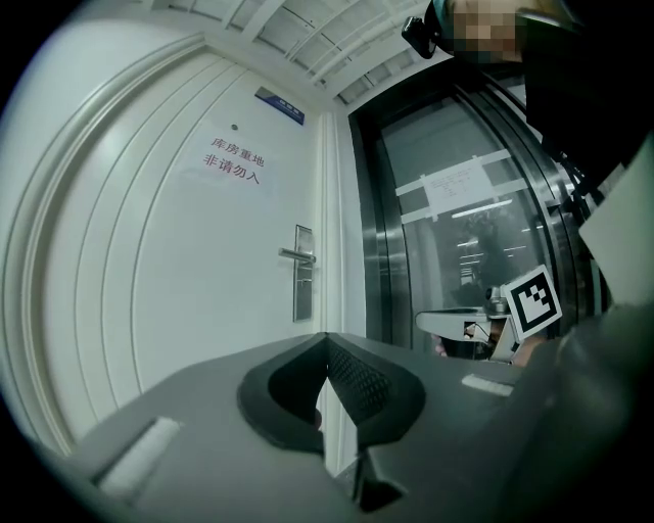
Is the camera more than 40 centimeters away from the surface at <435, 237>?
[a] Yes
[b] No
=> [a]
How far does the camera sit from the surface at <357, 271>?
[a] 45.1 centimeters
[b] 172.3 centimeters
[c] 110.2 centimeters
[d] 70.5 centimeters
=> [d]
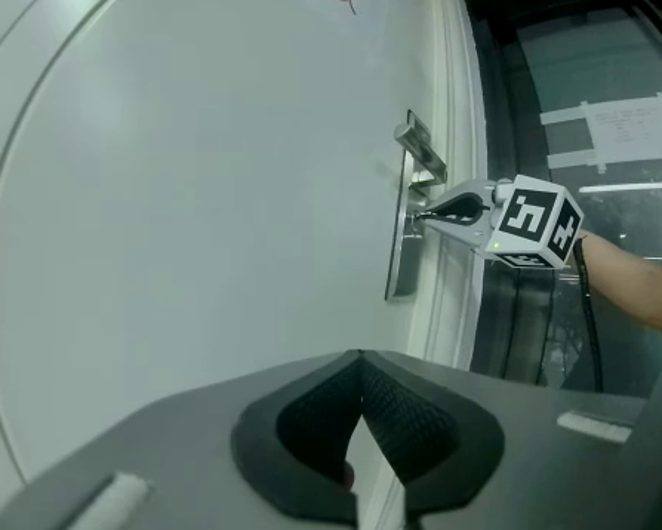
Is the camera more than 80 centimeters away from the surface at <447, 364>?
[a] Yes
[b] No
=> [b]
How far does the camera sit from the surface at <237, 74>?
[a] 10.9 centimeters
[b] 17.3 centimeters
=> [b]
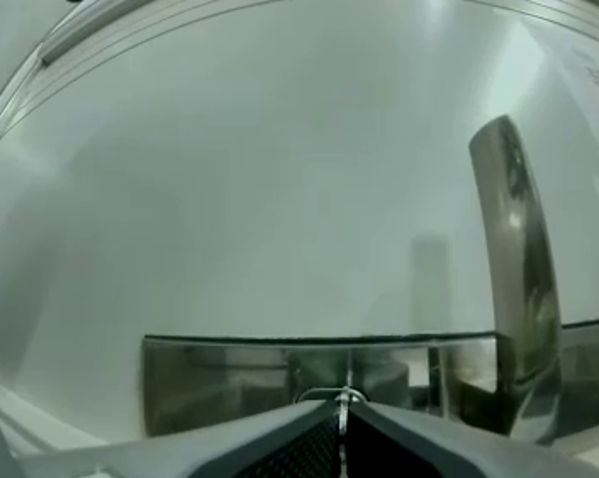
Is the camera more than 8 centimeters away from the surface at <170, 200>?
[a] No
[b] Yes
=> [b]
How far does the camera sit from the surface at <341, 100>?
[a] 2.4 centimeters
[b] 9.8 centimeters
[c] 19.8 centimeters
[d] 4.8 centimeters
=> [c]
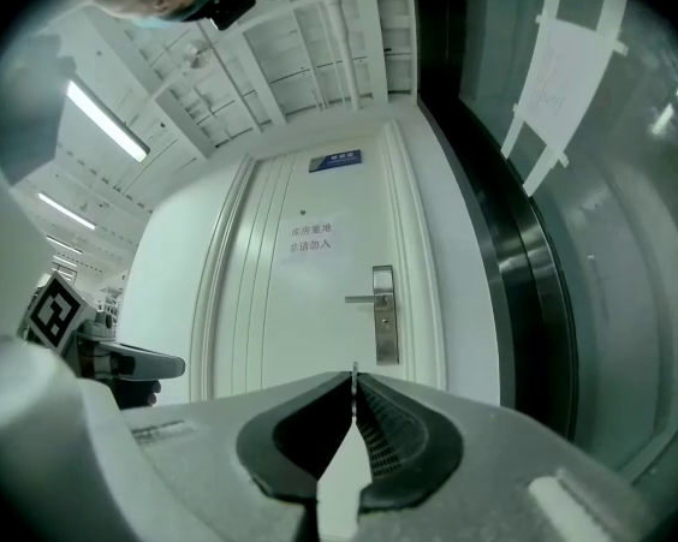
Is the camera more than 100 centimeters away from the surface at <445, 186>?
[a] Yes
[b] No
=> [b]
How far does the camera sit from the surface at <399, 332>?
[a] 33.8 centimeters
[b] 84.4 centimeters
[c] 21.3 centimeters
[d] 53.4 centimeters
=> [d]
